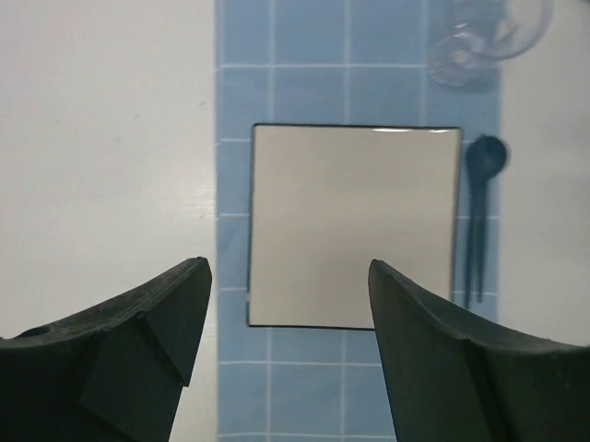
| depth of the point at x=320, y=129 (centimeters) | 37.4 |
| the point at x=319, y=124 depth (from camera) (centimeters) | 37.5 |
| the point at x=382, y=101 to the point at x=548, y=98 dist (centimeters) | 17.8 |
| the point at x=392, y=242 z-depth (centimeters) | 37.8 |
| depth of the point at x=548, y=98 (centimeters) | 38.1 |
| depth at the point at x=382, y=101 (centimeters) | 38.7 |
